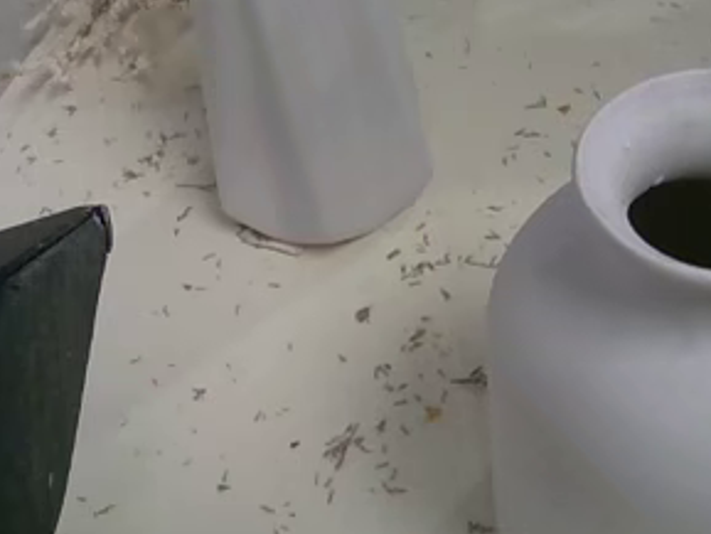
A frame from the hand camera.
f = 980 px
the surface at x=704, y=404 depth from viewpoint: 15.6 centimetres.
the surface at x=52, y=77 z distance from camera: 39.6 centimetres.
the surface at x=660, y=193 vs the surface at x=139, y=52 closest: The surface at x=660, y=193.
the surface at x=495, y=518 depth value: 26.4 centimetres.
